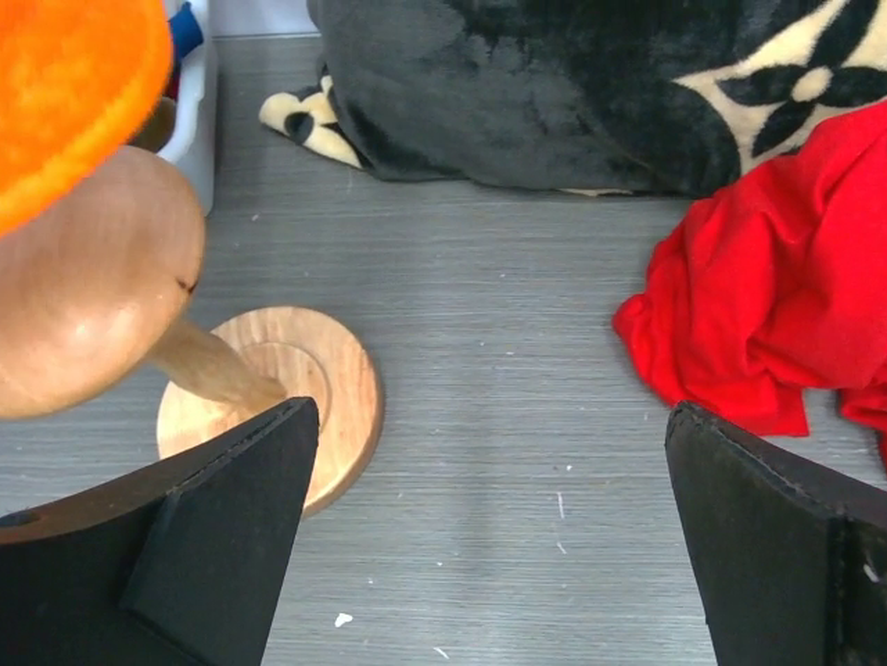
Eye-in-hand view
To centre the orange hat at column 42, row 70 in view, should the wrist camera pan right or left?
Left
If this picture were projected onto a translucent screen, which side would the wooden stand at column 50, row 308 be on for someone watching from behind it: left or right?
Right
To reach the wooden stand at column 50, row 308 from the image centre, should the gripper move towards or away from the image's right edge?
Away from
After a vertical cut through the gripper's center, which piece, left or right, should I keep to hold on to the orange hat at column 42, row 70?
Left
